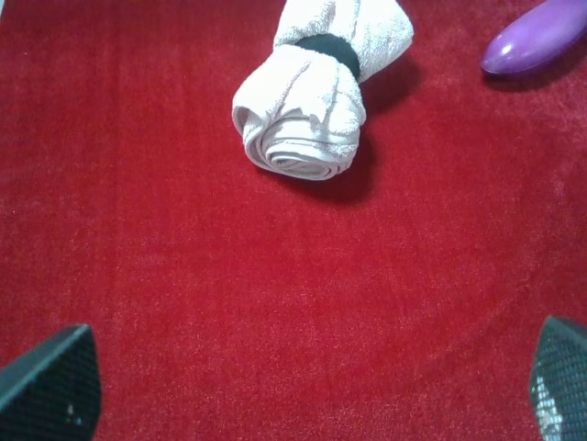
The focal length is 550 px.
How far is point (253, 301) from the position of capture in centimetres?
36.2

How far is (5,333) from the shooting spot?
34.5 centimetres

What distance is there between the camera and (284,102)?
1.195ft

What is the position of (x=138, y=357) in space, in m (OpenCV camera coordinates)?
(-0.097, 0.081, 0.338)

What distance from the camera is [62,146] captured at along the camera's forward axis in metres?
0.43

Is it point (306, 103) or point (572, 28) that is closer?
point (306, 103)

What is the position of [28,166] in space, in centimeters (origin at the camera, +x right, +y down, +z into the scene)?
(-20.3, -4.3, 42.3)

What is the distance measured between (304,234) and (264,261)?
0.04m

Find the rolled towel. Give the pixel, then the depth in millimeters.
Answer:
(306, 102), 358 millimeters

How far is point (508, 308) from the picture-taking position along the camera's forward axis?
36.5cm

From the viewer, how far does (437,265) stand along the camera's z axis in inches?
15.06

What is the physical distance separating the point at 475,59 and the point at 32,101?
1.269 feet

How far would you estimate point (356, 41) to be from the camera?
1.398 ft

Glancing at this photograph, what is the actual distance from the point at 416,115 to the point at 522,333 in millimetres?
199

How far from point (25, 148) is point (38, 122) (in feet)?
0.09

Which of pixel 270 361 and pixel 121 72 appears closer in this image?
pixel 270 361

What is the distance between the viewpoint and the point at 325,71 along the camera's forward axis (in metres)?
0.38

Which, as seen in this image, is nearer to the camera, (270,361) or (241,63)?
(270,361)
